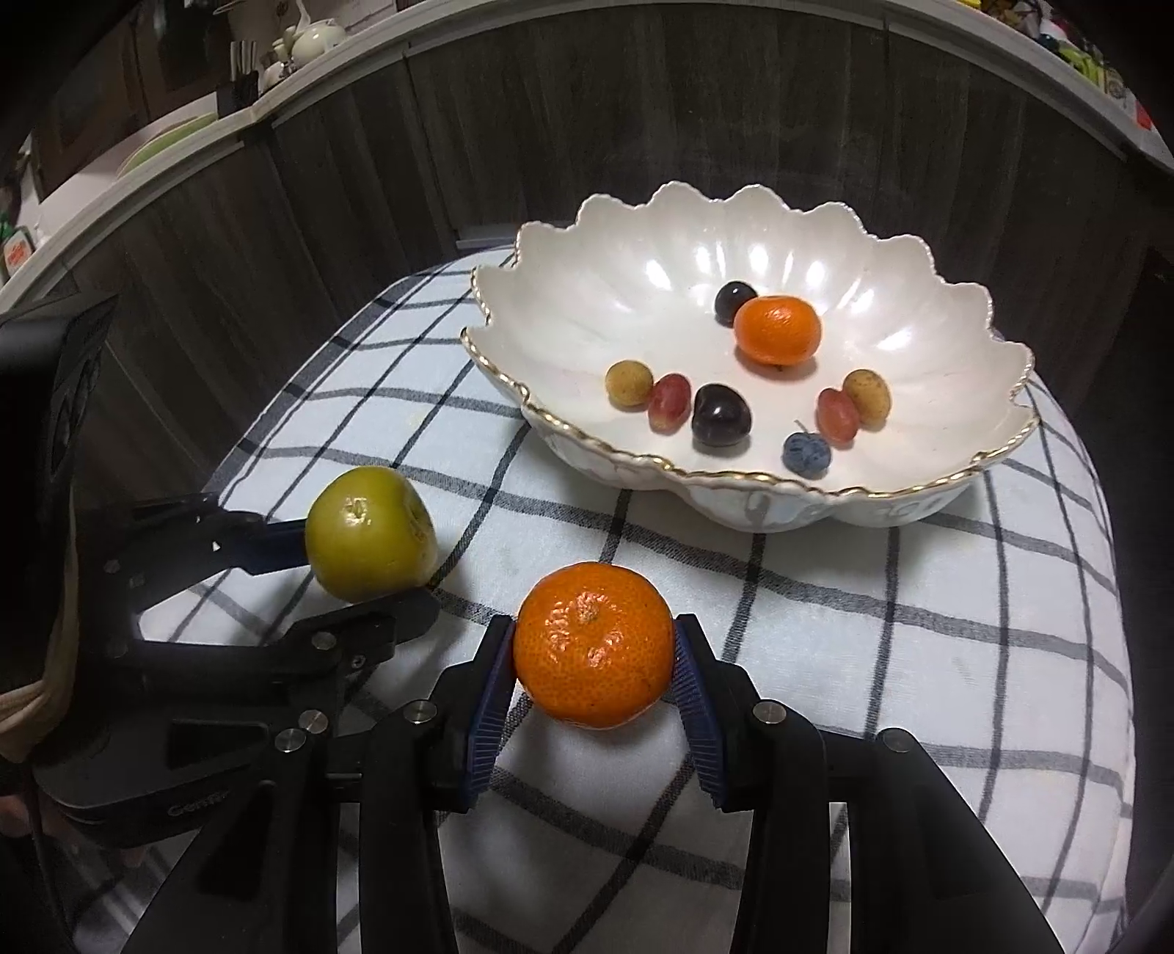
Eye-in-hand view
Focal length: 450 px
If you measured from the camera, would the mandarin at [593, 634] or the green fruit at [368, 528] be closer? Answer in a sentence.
From the camera's viewpoint, the closer of the mandarin at [593, 634] and the green fruit at [368, 528] is the mandarin.
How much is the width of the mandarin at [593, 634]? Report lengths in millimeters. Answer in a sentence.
In reality, the mandarin at [593, 634] is 40 mm wide.
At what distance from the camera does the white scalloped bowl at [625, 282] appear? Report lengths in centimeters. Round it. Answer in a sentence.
From the lens, the white scalloped bowl at [625, 282] is about 27 cm away.
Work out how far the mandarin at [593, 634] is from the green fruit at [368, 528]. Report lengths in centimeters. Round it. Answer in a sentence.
The mandarin at [593, 634] and the green fruit at [368, 528] sit about 8 cm from each other.
